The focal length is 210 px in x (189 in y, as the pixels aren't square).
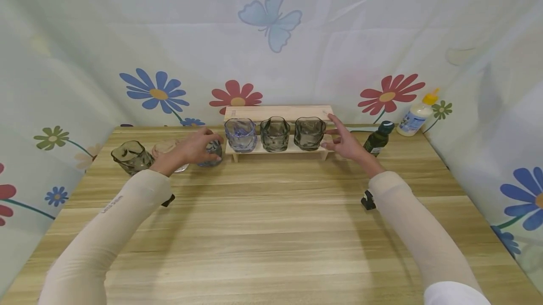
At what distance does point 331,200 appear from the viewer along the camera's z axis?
20.41 inches

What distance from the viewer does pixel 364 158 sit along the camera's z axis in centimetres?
46.9

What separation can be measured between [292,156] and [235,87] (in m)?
0.260

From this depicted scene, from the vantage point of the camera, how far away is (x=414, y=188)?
1.834 ft

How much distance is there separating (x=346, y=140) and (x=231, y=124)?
293mm

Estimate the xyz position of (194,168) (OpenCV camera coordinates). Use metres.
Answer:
(-0.226, 0.046, 0.573)

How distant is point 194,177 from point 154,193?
182mm

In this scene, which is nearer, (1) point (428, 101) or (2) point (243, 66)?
(2) point (243, 66)

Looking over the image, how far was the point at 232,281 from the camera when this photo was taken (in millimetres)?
399

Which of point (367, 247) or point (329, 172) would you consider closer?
point (367, 247)

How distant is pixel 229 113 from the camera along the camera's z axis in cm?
56.1

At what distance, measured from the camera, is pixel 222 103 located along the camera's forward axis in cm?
58.9

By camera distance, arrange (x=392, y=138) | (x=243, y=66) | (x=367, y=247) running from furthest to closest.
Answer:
1. (x=392, y=138)
2. (x=243, y=66)
3. (x=367, y=247)

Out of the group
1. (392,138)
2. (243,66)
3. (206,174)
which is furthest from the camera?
(392,138)

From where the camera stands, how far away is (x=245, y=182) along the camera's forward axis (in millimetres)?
544

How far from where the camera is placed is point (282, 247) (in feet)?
1.450

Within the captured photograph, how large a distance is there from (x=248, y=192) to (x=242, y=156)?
128mm

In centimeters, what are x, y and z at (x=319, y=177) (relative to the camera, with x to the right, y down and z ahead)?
(11.6, 7.2, 56.2)

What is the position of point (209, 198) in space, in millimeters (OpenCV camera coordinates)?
(-165, 122, 512)

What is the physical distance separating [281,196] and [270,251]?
14.0 cm

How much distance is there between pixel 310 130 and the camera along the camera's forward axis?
574 mm

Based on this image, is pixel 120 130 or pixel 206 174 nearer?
pixel 206 174

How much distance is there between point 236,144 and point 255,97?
170mm
